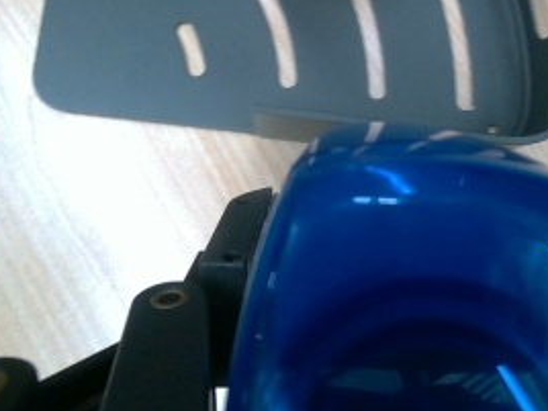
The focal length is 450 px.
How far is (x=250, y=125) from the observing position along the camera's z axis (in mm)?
198

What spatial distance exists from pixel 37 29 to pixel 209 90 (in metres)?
0.082

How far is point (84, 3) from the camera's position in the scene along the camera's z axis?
20.4 cm

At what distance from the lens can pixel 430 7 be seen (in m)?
0.199

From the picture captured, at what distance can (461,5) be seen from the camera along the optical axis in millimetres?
199

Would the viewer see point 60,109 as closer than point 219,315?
No

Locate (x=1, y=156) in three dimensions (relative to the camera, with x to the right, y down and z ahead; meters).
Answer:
(-0.119, -0.022, 0.203)

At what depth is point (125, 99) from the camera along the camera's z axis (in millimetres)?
201

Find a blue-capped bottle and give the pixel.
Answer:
(465, 307)

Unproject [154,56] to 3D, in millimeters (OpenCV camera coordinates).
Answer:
(-53, -67, 202)

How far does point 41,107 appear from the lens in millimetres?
203

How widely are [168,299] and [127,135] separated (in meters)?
0.141

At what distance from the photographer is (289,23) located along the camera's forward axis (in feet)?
0.659

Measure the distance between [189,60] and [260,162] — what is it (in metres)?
0.056

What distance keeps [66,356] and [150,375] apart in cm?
16.1

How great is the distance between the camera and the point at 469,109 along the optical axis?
19.6 centimetres

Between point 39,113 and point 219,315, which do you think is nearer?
point 219,315

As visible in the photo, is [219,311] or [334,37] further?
[334,37]
